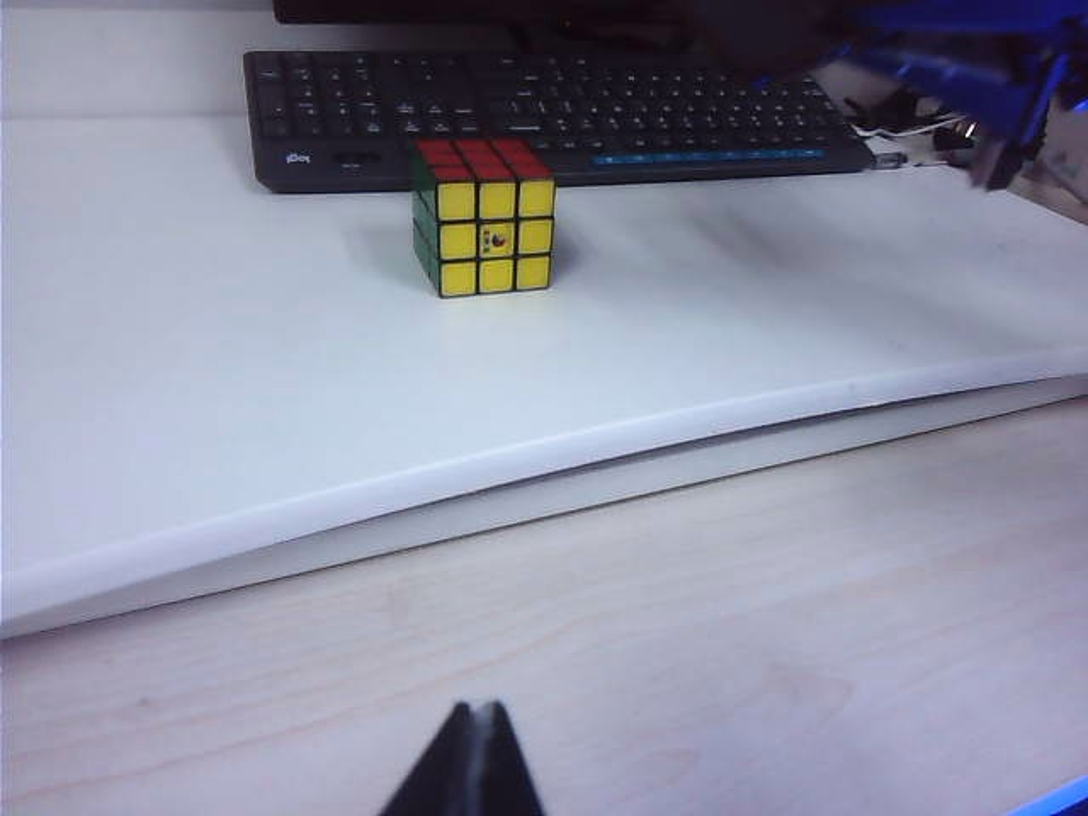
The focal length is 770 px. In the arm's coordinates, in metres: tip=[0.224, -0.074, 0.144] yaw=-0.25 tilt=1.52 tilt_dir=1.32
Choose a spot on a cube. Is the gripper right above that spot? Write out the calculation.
Cube: at (481, 191)
Spot straight below the gripper: below the picture
Gap right in the picture ≈ -0.028 m
Gap up in the picture ≈ 0.288 m
Picture right, in the arm's axes = (cos(yaw), sin(yaw)) = (cos(-0.25), sin(-0.25)) = (0.969, -0.247)
Picture up, in the arm's axes = (-sin(yaw), cos(yaw)) = (0.247, 0.969)
Move = gap right × picture right + gap up × picture up = -0.028 × (0.969, -0.247) + 0.288 × (0.247, 0.969) = (0.044, 0.286) m
New position = tip + move = (0.224, -0.074) + (0.044, 0.286) = (0.268, 0.212) m
Length of the move = √(0.044² + 0.286²) = 0.289 m
Lined up (within 0.02 m)? 0.289 ≥ 0.02, so no
